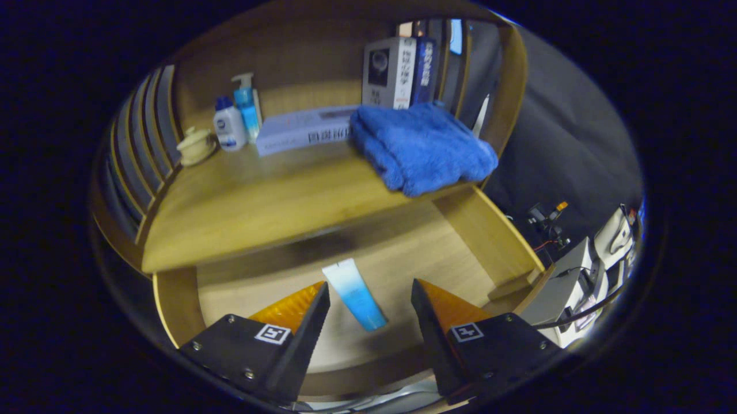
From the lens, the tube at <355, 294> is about 22.3 cm away.
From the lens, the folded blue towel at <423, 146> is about 18.0 cm away.
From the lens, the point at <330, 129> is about 27.2 cm away.
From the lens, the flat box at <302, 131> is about 25.4 cm away.
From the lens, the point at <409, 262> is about 27.6 cm away.
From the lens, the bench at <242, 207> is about 17.4 cm away.
